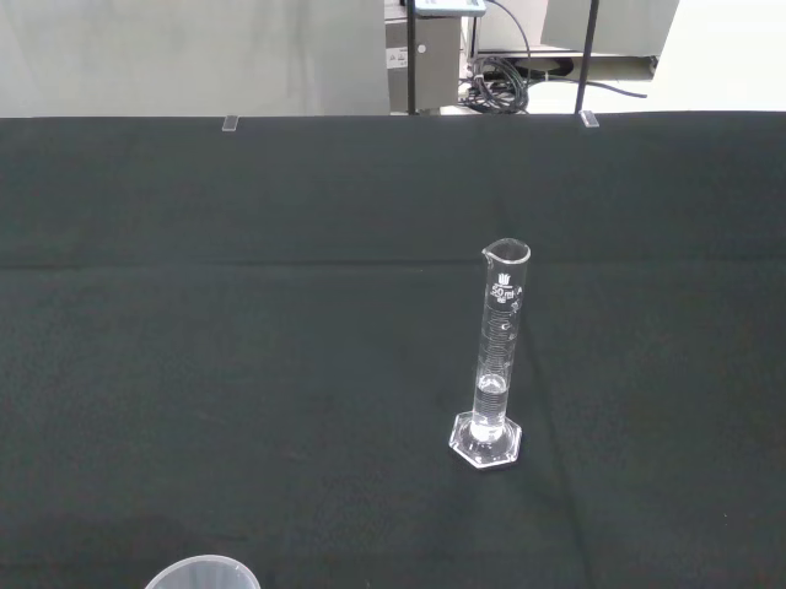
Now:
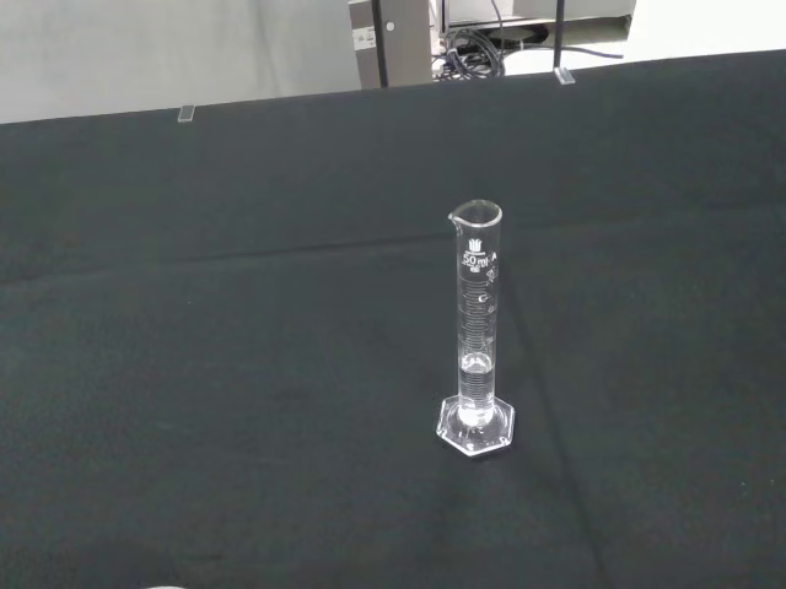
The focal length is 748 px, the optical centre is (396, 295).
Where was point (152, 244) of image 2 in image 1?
[194, 245]
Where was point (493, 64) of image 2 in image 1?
[517, 92]
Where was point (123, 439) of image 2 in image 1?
[161, 424]
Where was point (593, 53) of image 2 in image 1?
[617, 90]
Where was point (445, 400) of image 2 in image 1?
[458, 415]
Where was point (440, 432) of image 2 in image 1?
[452, 444]
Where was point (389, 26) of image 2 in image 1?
[421, 48]
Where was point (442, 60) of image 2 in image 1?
[468, 84]
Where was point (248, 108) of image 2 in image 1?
[289, 123]
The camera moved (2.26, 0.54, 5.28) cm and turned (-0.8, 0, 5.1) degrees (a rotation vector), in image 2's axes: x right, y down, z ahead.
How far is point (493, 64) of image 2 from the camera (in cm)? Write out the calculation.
Same point in image 1: (517, 92)
Lens distortion: small
Without the rotation = (517, 92) rotated by (0.8, 0, -5.1) degrees = (498, 71)
Disparity in y = 71 - 64 = 7 px, too small to triangulate
Depth by eye ≈ 254.0 cm
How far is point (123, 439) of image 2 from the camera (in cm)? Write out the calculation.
Same point in image 1: (161, 424)
Lens distortion: small
Without the rotation = (161, 424) rotated by (0.8, 0, -5.1) degrees = (173, 434)
Disparity in x = 173 - 123 = 50 px
Pixels from centre = 173 - 396 = -223 px
Depth = (focal length × move right - pixels from centre × move ahead) / disparity = (748 × 2.26 - (-223) × 5.28) / 50 = (1690.48 - (-1177.44)) / 50 = 2867.92 / 50 = 57.4 cm
